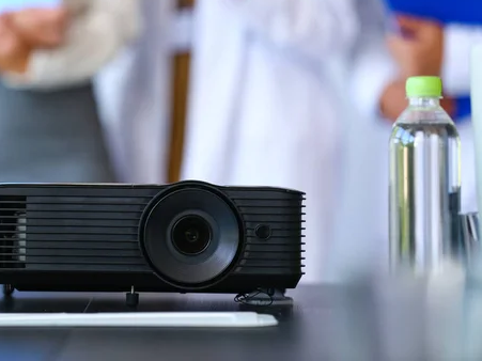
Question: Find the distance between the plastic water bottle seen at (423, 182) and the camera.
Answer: That's 1.55 meters.

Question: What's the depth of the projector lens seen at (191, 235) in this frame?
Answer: Close to 1.36 meters.

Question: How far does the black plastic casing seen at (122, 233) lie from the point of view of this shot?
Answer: 1.34 meters or so.

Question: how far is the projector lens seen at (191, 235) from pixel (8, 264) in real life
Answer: It comes to 0.17 meters.

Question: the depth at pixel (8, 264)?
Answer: Estimated at 1.37 meters.

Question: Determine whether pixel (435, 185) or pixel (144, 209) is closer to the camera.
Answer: Pixel (144, 209) is in front.

